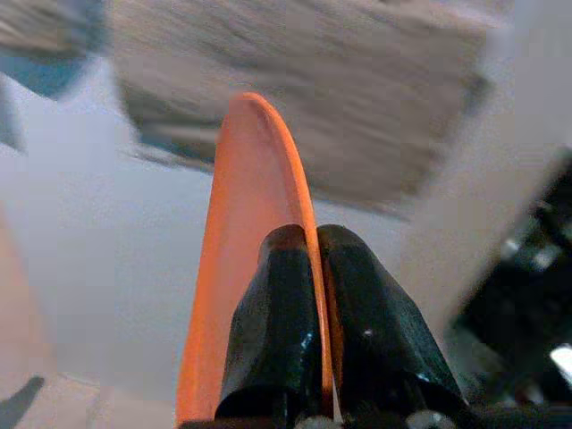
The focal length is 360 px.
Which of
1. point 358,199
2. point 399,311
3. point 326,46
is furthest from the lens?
point 358,199

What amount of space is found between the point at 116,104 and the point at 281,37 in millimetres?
206

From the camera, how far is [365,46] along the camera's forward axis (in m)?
0.314

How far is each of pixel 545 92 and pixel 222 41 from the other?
28.9cm

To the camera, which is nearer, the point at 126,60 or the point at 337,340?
the point at 337,340

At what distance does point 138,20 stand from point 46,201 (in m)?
0.323

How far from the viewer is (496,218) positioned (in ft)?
1.316

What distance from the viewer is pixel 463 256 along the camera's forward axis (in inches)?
17.32

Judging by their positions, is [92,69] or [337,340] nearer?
[337,340]

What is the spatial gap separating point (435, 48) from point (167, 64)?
0.795 ft

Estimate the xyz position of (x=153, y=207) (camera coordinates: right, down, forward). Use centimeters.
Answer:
(-17.6, -0.4, 48.2)

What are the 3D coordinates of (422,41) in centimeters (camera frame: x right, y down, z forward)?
(11.5, -14.3, 30.5)

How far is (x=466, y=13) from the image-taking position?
29.2cm

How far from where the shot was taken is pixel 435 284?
0.476 m

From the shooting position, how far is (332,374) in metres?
0.067

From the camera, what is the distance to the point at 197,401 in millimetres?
222

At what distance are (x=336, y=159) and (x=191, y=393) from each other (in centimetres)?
25.6

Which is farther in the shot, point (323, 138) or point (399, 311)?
point (323, 138)

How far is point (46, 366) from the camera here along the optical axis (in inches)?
32.64

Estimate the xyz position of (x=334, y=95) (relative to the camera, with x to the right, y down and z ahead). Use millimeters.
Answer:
(47, -110, 344)

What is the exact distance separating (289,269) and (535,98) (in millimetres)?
351

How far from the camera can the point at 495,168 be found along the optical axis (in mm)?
365

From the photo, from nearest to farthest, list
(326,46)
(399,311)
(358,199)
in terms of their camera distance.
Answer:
(399,311) → (326,46) → (358,199)
